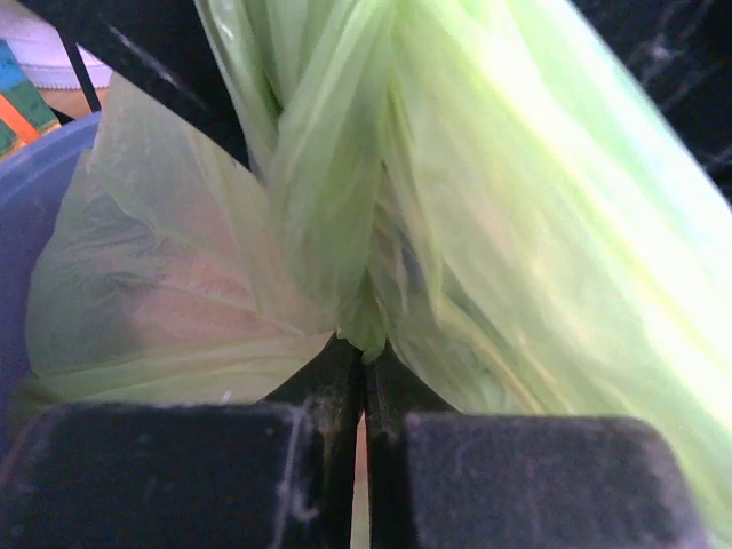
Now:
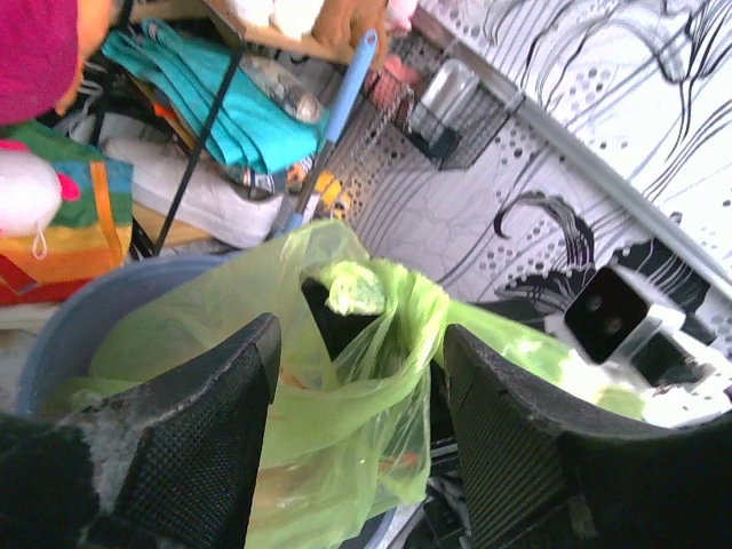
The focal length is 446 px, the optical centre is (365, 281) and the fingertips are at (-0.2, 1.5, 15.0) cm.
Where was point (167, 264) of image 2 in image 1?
[33, 162]
